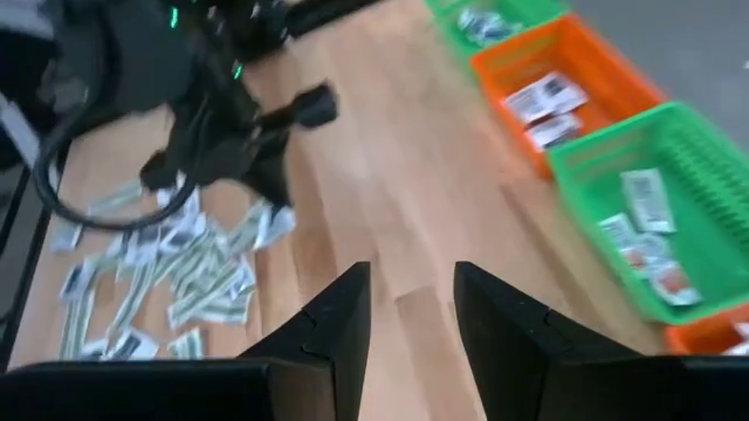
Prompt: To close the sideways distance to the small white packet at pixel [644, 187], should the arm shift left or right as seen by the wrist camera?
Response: Right.

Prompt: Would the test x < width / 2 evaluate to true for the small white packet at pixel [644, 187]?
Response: No.

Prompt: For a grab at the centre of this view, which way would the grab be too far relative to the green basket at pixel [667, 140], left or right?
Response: Left.

